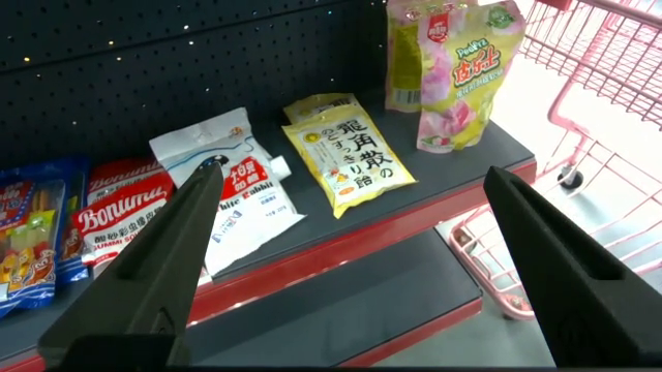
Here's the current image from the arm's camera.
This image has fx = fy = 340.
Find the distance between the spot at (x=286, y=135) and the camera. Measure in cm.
I'd say 56.4 centimetres.
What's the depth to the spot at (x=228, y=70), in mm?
The depth is 531 millimetres.
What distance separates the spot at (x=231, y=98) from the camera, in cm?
About 56.5 centimetres.
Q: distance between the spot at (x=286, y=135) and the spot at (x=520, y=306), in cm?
~65.7 centimetres
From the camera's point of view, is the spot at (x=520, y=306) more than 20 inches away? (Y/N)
Y
